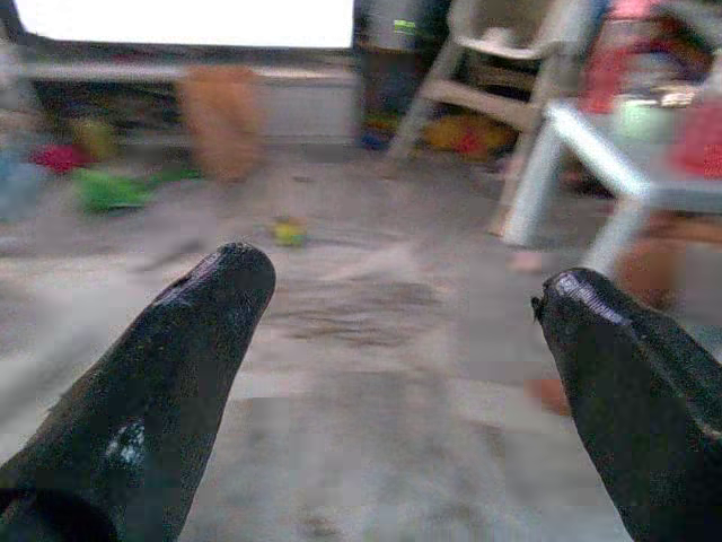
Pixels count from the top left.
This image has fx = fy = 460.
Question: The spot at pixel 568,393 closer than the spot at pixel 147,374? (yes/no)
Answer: no

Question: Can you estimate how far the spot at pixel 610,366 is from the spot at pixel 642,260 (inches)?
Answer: 35.2

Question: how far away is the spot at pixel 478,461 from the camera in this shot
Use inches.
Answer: 34.8

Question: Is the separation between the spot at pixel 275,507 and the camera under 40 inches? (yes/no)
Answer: yes

